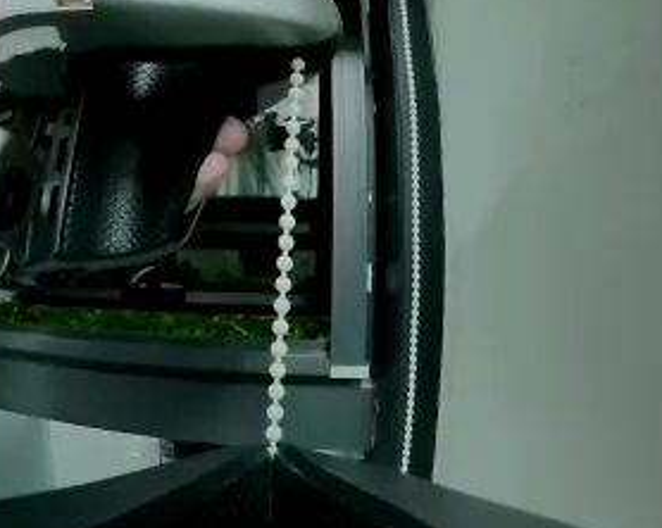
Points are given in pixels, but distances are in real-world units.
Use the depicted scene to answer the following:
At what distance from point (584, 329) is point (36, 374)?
425 mm

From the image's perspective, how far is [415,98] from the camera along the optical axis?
0.901 ft

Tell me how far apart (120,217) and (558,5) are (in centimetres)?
19.8

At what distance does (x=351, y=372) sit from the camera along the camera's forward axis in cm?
29.4

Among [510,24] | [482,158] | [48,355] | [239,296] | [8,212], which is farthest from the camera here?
[239,296]

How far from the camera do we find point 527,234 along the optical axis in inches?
6.53

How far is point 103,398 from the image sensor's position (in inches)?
11.20

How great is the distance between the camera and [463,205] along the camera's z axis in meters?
0.243

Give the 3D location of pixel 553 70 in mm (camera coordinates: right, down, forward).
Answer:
(97, -83, 136)

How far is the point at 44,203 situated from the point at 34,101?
41 mm

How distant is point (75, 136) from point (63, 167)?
0.045 feet

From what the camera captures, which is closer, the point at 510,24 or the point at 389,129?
the point at 510,24

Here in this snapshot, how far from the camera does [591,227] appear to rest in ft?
0.396

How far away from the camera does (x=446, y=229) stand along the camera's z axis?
0.884ft

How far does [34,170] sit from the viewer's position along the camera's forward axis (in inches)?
3.81

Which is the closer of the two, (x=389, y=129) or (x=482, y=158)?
(x=482, y=158)

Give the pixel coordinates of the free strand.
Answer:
(413, 224)

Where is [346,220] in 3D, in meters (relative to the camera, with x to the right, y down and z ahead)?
(0.013, -0.037, 0.305)
